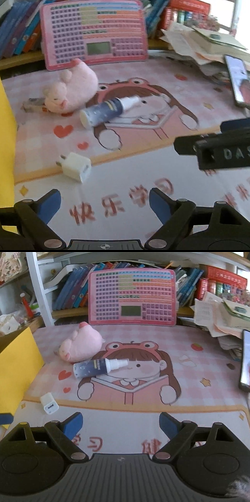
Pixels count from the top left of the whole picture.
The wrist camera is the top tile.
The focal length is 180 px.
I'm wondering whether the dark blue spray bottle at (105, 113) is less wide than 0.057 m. yes
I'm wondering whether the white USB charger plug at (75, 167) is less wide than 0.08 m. yes
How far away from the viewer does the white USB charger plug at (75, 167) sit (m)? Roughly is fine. 0.22 m
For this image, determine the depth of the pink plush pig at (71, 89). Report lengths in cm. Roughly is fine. 29 cm
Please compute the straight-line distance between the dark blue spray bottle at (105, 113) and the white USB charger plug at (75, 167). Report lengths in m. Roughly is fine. 0.11 m
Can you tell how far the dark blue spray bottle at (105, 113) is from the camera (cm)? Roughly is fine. 29 cm
